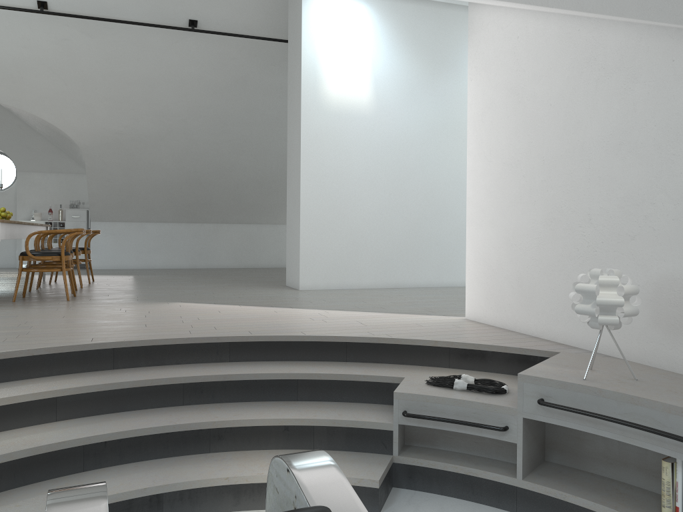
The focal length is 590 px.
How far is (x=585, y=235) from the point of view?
11.7 feet

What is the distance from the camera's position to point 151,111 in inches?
369

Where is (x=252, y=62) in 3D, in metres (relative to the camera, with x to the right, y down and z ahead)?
(-1.35, -2.67, 8.97)

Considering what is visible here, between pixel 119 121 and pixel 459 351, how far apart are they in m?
7.54

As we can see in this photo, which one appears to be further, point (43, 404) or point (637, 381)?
point (43, 404)

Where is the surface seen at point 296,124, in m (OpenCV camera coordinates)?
(-0.57, -1.45, 7.52)

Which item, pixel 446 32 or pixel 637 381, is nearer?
pixel 637 381

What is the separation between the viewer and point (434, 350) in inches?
151

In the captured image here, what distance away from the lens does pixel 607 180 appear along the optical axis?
11.2ft

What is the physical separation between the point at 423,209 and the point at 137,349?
16.1ft

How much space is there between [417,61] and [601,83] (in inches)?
182

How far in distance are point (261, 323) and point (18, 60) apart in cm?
618

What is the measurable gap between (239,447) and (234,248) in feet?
29.7

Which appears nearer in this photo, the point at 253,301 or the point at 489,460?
the point at 489,460

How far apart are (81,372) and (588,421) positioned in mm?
2850

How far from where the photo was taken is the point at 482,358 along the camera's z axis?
3718 mm

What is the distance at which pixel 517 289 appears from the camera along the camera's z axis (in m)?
4.22

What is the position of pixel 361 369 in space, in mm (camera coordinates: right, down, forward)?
(125, 833, 3745)

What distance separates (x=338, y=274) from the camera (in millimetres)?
7482

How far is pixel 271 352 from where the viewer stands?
3.97 m

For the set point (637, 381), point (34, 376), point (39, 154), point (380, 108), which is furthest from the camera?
point (39, 154)

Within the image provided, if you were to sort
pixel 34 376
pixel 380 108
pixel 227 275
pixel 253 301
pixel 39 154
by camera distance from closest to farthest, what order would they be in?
pixel 34 376 < pixel 253 301 < pixel 380 108 < pixel 227 275 < pixel 39 154

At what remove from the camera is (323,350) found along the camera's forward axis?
3.98m
